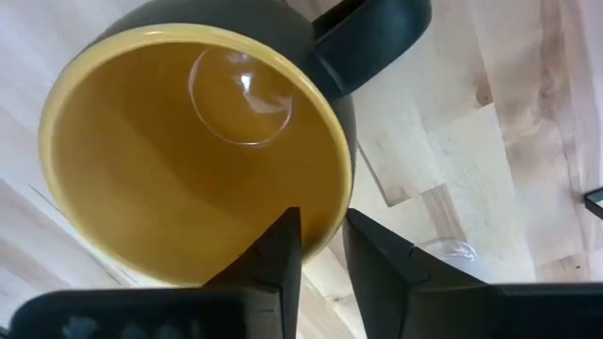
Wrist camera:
For this image, determine the depth of the mug seen at x=203, y=202. (in cm) Just the number. 14.7
Guess how far the spot at pixel x=31, y=157 is from the lens. (in cm) Just the number. 20.1
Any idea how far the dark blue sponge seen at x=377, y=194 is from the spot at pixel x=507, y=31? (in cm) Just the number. no dark blue sponge visible
Let me know the depth of the spot at pixel x=578, y=119. (in cm) Just the number. 19.8
